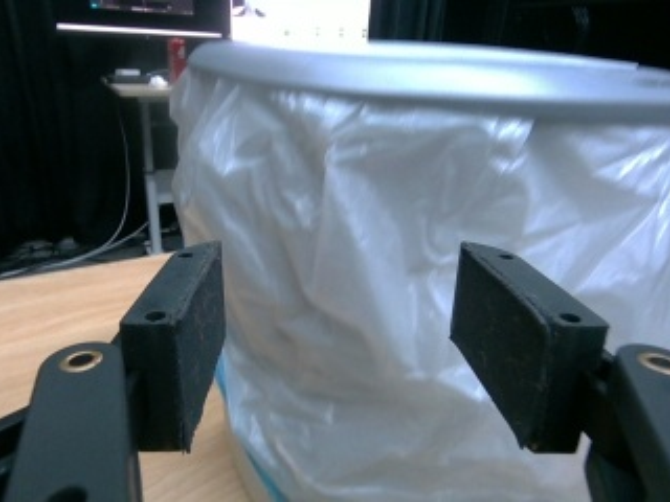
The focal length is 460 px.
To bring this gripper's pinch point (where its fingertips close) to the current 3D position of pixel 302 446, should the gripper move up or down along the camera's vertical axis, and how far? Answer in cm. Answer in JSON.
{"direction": "down", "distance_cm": 6.4}

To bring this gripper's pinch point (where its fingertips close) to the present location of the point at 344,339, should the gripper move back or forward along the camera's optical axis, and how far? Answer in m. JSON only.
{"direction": "forward", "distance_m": 0.026}

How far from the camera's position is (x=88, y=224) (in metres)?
1.916

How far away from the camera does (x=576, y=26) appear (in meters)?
1.452

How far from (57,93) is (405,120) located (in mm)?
2007

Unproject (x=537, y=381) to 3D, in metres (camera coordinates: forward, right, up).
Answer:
(0.075, 0.032, -0.021)

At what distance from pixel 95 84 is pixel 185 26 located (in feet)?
1.424

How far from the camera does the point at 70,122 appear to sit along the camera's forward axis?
173.9 centimetres

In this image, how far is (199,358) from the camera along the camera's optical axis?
8.0 centimetres

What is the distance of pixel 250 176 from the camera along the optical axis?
14.3 centimetres

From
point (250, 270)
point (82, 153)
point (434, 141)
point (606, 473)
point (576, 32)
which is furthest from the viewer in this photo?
point (82, 153)

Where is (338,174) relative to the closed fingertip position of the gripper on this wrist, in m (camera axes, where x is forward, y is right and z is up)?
(0.006, 0.001, 0.028)

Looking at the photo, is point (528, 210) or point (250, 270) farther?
point (250, 270)

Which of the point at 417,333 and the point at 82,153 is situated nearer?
the point at 417,333

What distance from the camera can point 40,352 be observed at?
369 mm

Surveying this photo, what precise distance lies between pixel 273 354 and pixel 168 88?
1399 mm

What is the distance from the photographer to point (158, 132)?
1.795 meters

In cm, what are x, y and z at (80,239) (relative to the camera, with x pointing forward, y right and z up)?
(192.5, -113.1, 5.1)

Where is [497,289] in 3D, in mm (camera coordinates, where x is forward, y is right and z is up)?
(86, 30, -7)

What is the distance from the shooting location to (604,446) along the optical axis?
69mm

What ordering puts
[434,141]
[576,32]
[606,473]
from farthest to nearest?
[576,32], [434,141], [606,473]

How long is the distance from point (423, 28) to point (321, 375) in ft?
8.462

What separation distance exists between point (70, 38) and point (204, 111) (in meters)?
1.906

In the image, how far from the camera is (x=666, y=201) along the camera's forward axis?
128mm

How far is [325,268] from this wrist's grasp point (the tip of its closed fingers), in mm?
17

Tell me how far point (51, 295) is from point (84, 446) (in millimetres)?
483

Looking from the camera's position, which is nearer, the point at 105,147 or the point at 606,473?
the point at 606,473
